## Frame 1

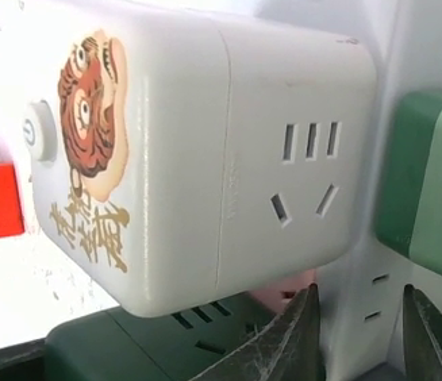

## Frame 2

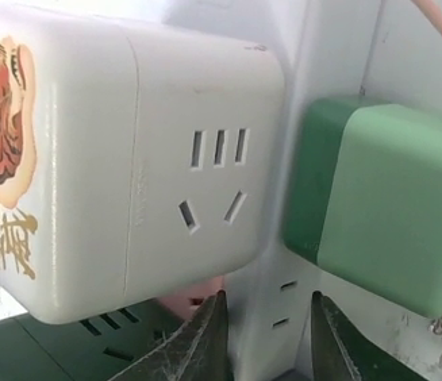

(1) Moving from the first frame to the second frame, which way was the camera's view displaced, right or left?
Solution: right
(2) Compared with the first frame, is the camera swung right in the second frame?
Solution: yes
